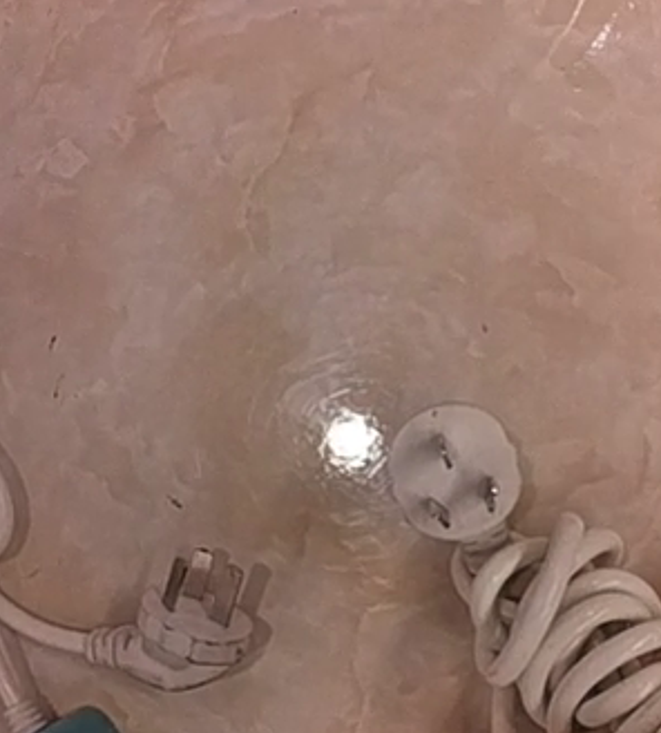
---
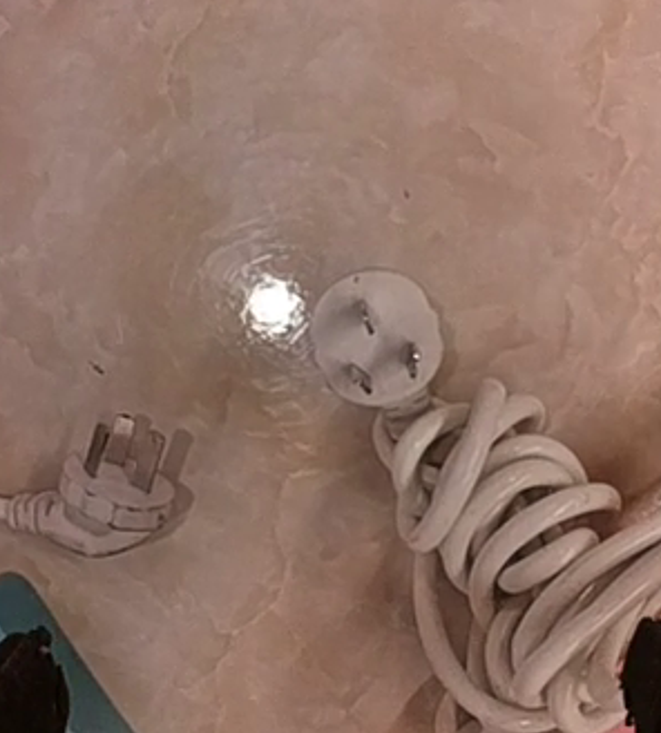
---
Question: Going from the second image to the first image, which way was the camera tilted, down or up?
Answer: Up

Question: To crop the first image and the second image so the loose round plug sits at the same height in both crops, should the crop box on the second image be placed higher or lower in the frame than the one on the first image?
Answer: Higher

